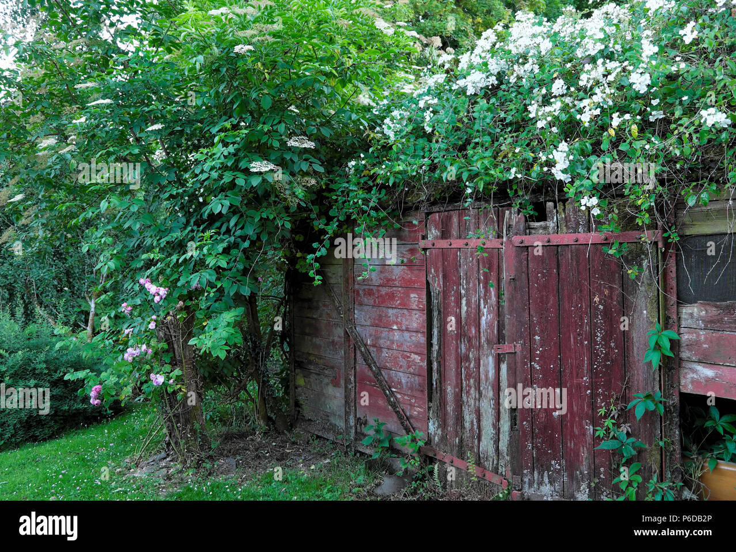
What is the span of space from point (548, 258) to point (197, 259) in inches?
115

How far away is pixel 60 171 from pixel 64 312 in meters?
5.15

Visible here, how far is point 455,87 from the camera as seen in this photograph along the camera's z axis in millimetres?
3507

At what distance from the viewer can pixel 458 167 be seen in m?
3.23

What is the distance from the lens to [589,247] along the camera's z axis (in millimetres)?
3037

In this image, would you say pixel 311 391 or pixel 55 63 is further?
pixel 311 391

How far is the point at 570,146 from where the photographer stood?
2825mm

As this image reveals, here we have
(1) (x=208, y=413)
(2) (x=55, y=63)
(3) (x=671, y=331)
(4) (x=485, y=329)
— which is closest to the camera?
(3) (x=671, y=331)

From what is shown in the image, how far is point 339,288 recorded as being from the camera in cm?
515

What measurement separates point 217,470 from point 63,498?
132 centimetres

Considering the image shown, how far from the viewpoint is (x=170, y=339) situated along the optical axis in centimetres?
472

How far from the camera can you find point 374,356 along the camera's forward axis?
186 inches

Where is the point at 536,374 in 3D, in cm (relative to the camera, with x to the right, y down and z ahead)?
(116, 68, 331)

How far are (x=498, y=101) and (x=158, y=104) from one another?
2.89m

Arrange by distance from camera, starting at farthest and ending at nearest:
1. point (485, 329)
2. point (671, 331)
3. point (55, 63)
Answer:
point (55, 63), point (485, 329), point (671, 331)

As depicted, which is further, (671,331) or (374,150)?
(374,150)

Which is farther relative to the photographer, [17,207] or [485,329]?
[17,207]

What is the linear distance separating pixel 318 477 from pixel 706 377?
10.7 feet

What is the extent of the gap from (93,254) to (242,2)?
6459mm

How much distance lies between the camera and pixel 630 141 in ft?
8.78

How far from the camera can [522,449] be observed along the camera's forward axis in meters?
3.36

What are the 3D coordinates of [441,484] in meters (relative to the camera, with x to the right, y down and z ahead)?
(0.61, 1.73, 3.98)

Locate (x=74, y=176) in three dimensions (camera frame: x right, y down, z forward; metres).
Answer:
(-2.86, -0.96, 4.64)
